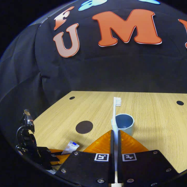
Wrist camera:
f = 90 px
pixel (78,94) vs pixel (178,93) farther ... Pixel (78,94)
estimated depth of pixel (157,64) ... 0.334m
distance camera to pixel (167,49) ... 0.238m
